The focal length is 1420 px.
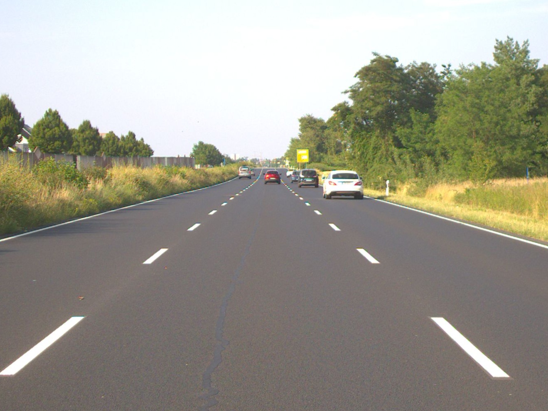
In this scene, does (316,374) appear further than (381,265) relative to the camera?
No

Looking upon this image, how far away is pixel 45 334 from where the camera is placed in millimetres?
12912

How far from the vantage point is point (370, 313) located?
14.7 m

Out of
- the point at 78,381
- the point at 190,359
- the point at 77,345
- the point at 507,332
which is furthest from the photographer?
the point at 507,332

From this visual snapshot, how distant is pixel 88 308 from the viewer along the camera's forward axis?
15253 millimetres

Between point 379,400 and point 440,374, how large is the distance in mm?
1358

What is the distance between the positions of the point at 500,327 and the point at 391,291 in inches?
152

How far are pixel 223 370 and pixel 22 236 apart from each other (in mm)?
19858

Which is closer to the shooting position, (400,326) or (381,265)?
(400,326)

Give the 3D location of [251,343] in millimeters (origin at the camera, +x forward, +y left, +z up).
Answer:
(12390, 192, -1188)

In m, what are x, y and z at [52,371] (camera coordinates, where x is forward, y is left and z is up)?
(10.59, 1.64, -1.22)

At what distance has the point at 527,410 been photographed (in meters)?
9.01

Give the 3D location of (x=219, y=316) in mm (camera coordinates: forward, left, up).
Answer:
(14520, 560, -1126)

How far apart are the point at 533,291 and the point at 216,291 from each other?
3886 millimetres

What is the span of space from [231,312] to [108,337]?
2.40 metres

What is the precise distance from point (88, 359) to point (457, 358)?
9.67ft

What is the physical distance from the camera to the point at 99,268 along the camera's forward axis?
2105 centimetres

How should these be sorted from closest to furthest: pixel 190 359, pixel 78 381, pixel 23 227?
pixel 78 381 < pixel 190 359 < pixel 23 227

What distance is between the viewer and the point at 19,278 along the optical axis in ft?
62.8

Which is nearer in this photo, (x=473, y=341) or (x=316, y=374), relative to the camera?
(x=316, y=374)

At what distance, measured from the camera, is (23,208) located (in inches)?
1361

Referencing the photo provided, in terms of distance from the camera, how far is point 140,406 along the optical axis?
29.8 feet

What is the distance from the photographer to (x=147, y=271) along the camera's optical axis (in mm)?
20288
